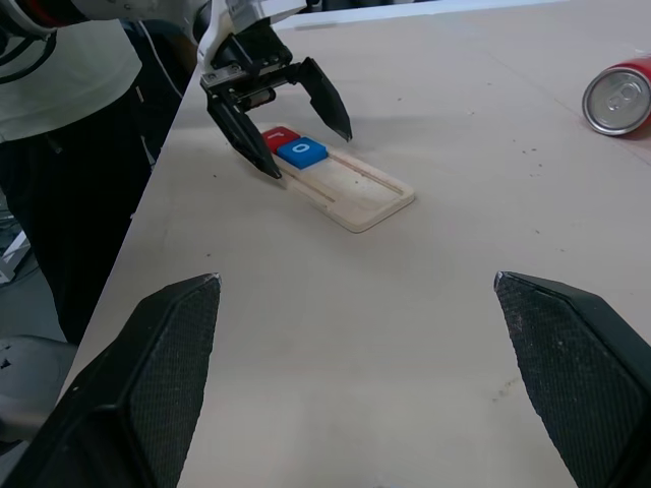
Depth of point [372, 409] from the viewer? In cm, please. 16.0
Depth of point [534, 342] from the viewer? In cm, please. 8.5
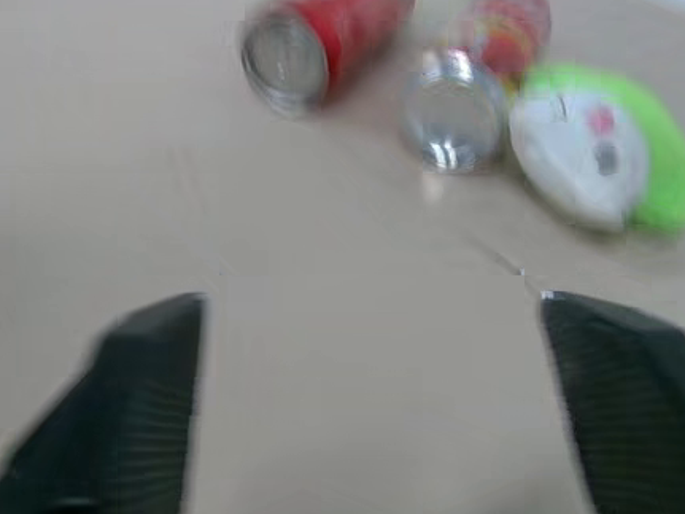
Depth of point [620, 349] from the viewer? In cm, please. 8.0
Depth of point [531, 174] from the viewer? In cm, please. 25.7
